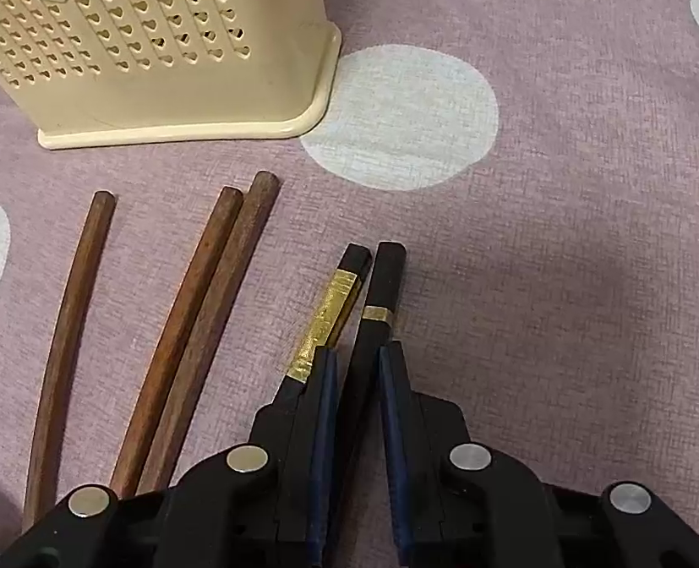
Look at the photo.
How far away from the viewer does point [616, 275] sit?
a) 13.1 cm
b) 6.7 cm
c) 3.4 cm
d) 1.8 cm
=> a
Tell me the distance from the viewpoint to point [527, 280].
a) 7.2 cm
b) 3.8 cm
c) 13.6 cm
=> c
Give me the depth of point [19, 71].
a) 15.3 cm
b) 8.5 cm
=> a
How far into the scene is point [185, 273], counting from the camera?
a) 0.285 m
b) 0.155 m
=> b
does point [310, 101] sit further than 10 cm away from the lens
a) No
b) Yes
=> b
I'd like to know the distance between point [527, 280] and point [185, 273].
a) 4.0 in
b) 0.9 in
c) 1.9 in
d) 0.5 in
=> a
